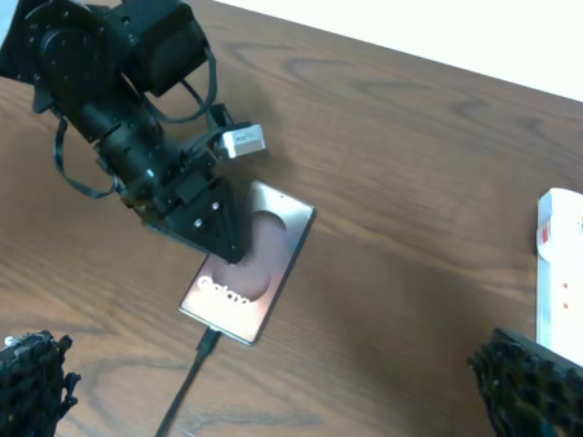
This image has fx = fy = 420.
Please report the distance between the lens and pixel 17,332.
0.367 m
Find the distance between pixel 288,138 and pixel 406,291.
0.233 m
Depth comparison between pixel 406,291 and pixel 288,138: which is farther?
pixel 288,138
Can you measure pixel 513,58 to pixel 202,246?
0.509 m
